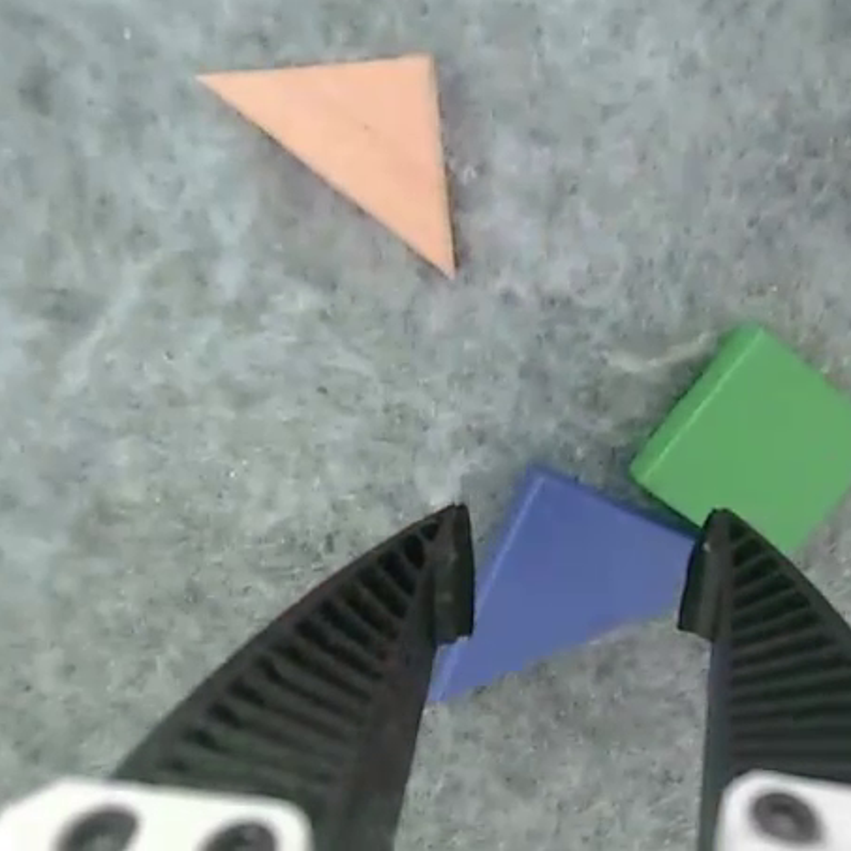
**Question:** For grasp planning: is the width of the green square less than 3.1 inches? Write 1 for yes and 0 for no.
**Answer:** 1

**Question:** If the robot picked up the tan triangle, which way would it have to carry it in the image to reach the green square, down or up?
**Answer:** Down

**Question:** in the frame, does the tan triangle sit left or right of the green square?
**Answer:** Left

